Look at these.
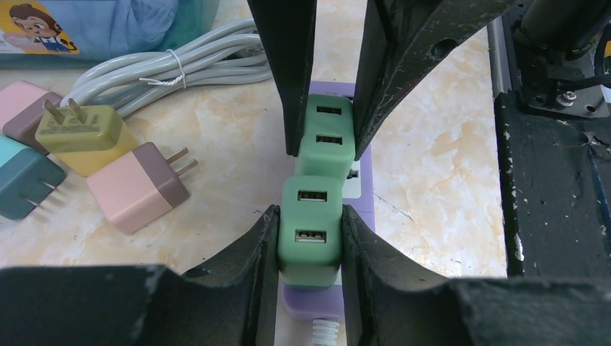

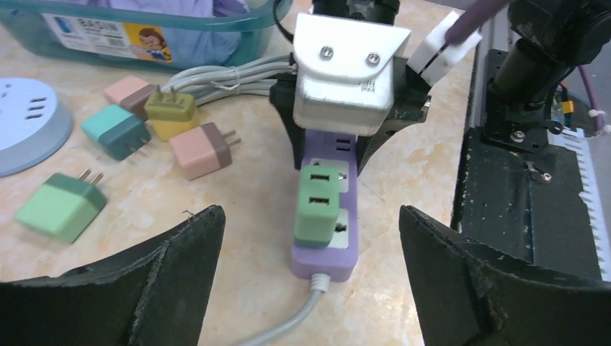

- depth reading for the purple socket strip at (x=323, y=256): 22 centimeters.
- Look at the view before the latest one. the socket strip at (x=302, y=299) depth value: 15 centimeters.
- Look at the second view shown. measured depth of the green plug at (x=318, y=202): 20 centimeters.
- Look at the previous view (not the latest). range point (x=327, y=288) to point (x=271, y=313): 6 centimeters.
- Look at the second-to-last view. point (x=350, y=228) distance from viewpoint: 11 centimeters.
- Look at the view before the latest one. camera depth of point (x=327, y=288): 15 centimeters.
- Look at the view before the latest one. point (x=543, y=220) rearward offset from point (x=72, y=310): 18 centimeters.
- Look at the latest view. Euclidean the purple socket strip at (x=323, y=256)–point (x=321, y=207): 5 centimeters.
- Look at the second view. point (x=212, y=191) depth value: 28 centimeters.
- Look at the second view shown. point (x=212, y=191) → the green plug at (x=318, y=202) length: 13 centimeters.
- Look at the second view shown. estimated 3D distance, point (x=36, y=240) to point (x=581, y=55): 51 centimeters.
